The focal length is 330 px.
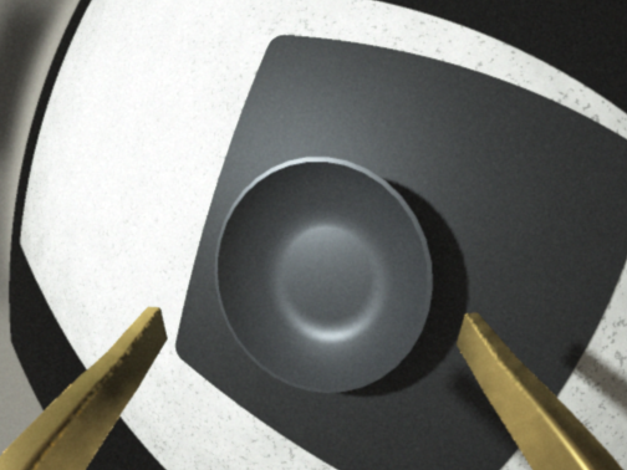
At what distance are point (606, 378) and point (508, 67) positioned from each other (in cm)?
24.1

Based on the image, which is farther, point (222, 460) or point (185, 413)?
point (185, 413)

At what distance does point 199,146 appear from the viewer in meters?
0.31

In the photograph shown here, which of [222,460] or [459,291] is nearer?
[459,291]

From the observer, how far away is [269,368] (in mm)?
232

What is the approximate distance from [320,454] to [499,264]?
22.4 cm

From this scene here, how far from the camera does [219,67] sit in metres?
0.30

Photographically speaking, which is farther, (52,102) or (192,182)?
(52,102)

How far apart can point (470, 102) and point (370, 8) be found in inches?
4.82

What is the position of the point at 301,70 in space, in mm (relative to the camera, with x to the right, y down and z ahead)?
(-9, -142, 258)

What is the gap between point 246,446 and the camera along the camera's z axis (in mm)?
291

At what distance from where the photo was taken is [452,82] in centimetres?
20.7

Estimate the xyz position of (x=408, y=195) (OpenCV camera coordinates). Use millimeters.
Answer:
(67, -28, 224)

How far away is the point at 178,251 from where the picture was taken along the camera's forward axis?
0.32m

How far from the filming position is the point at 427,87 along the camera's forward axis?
215 mm

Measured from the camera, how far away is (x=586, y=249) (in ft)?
0.55

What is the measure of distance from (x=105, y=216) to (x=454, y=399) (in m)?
0.46

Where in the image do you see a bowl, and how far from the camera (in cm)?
(324, 275), 24.7 cm
